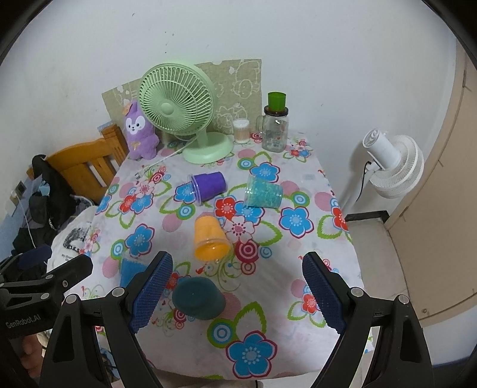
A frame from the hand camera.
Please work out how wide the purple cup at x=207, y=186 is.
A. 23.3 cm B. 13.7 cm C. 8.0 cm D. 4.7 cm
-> C. 8.0 cm
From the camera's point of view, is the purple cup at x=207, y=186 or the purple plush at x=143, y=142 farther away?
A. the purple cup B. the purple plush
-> B. the purple plush
